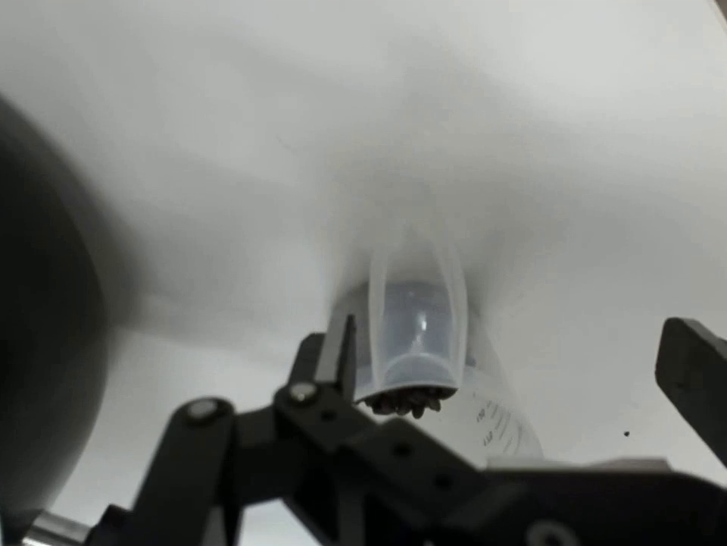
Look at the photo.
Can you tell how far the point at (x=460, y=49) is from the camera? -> Approximately 19.6 cm.
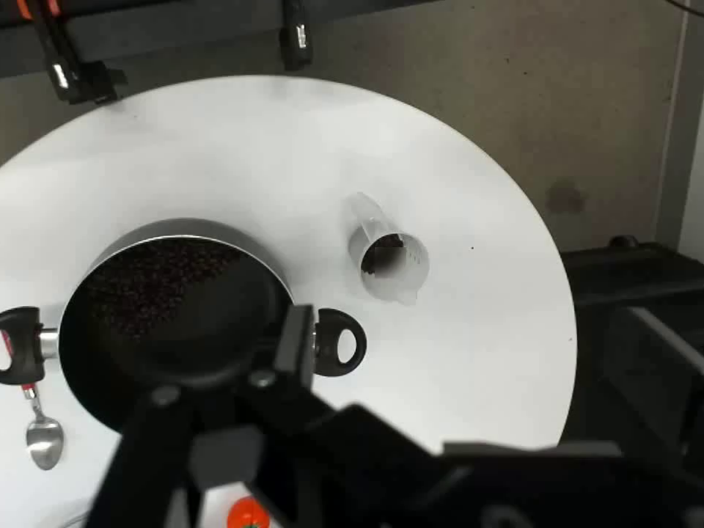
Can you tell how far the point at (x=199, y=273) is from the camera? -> Approximately 64.6 cm.
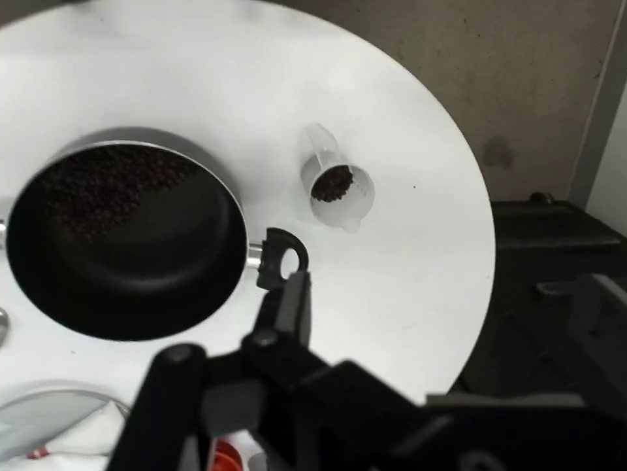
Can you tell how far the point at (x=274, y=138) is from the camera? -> Approximately 61.5 cm.
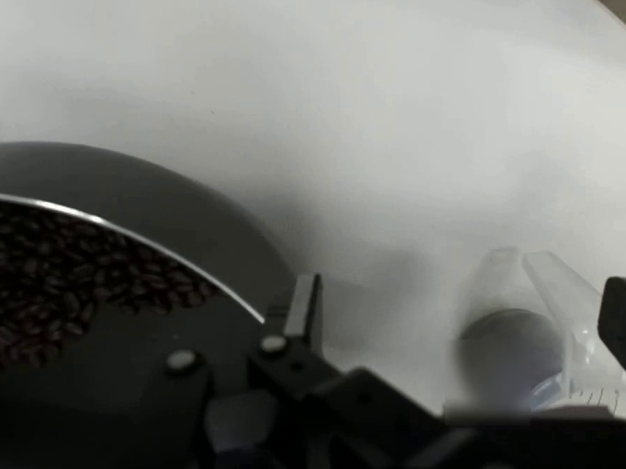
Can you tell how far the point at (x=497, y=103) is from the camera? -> Approximately 25.2 cm.
